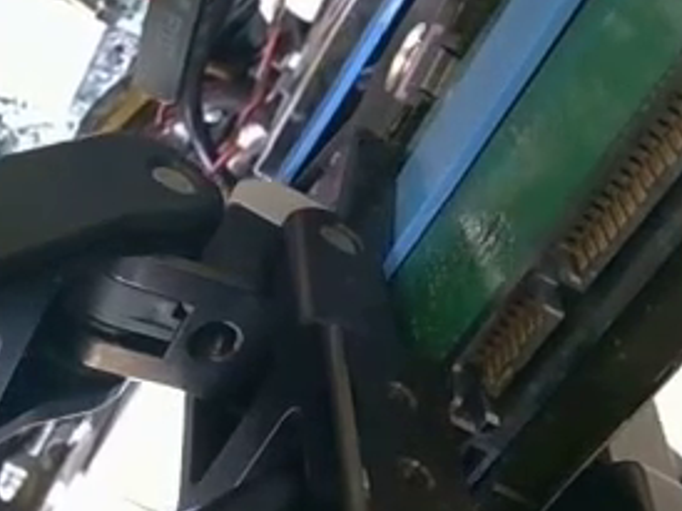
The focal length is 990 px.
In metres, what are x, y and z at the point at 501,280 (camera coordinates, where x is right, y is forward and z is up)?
(0.018, 0.109, -0.003)

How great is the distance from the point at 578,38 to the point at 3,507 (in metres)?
0.371

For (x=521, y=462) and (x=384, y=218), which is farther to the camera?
(x=384, y=218)

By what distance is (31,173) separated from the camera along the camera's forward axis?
9.9cm

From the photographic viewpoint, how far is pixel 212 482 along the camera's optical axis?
0.105 m

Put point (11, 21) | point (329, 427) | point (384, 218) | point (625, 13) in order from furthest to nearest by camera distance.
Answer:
point (11, 21) → point (384, 218) → point (625, 13) → point (329, 427)

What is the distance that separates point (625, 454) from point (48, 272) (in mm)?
67

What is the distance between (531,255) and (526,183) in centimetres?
1.1

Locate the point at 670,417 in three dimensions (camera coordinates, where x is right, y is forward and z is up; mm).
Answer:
(150, 441, -74)

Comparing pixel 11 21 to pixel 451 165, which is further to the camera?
pixel 11 21

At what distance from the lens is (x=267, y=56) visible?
30.2cm

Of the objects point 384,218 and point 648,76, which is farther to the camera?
point 384,218

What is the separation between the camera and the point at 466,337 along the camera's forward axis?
111 millimetres

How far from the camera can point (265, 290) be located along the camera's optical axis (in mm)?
109

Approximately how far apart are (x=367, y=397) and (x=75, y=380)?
0.033 metres

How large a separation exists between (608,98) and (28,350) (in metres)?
0.065

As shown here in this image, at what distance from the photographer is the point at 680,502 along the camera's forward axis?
0.326 ft

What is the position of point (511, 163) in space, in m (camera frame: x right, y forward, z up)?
(0.020, 0.117, 0.011)

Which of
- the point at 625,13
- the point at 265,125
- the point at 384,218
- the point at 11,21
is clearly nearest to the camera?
the point at 625,13

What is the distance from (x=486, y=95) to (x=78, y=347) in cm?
5.8

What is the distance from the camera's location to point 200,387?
0.110 m

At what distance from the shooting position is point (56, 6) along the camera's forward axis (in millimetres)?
355

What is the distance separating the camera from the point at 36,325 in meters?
0.097
